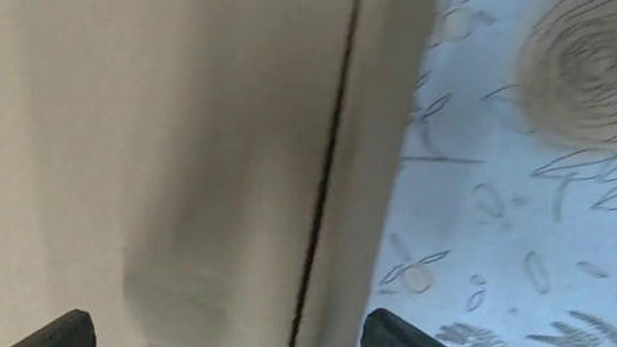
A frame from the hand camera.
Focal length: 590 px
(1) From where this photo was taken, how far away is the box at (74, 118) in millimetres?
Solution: 147
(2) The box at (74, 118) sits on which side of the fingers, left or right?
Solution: left
